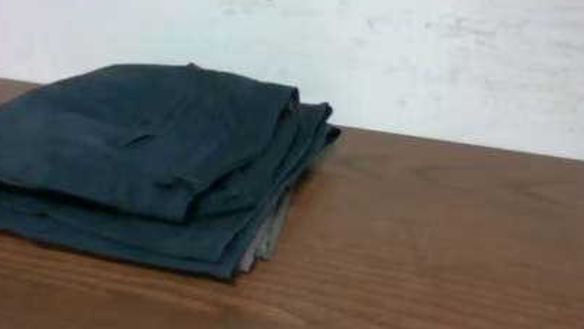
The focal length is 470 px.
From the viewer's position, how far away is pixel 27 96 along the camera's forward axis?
48.5 centimetres

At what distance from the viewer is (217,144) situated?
444mm

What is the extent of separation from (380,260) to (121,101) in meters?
0.31

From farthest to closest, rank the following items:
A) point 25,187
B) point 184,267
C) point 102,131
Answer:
point 102,131, point 25,187, point 184,267

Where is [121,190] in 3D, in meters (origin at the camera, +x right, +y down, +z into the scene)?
(-0.122, 0.019, 0.354)

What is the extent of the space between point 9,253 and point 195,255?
0.15m

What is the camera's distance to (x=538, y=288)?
35.2cm

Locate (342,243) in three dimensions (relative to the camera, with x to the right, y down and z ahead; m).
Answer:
(0.044, 0.068, 0.395)

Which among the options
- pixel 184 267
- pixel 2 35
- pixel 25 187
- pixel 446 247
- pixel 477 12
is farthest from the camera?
pixel 2 35

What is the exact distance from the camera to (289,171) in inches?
17.06

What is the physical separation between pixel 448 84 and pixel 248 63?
0.24 metres

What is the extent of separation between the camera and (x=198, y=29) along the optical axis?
58.6 cm

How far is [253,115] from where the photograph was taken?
46.3cm

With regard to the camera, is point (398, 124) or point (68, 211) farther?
point (398, 124)

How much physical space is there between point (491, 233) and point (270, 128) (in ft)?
0.76

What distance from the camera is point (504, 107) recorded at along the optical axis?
1.821 feet

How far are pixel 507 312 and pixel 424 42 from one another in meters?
0.33

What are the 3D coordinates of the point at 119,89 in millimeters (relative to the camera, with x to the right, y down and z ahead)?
(-175, -76, 511)

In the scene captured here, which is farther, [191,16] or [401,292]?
[191,16]

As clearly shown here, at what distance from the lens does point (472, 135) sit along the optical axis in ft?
1.90

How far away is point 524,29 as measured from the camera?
51.1 centimetres

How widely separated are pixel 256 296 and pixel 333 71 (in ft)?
1.07

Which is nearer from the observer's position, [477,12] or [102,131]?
[102,131]
